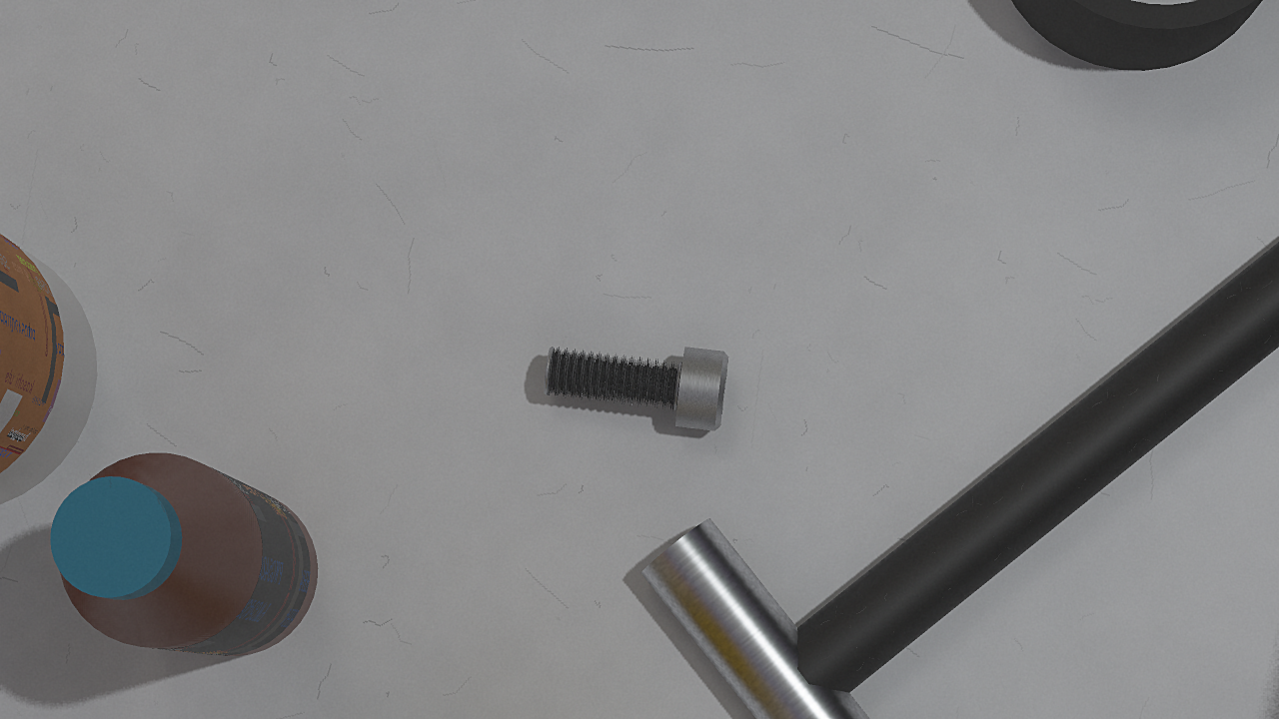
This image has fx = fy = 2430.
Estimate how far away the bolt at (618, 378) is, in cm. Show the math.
True size ≈ 5.5 cm
Endpoints: (546, 370), (724, 391)
Size in pixels = √((724 − 546)² + (391 − 370)²) = 179 px
Distance = focal length × true size / size in pixels = 2430 × 5.5 / 179 = 74.7 cm
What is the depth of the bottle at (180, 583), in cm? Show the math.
True size ≈ 5.0 cm
Endpoints: (173, 650), (194, 461)
Size in pixels = √((194 − 173)² + (650 − 461)²) = 190 px
Distance = focal length × true size / size in pixels = 2430 × 5.0 / 190 = 63.9 cm
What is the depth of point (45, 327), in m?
0.71
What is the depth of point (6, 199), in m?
0.78
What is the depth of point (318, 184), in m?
0.77
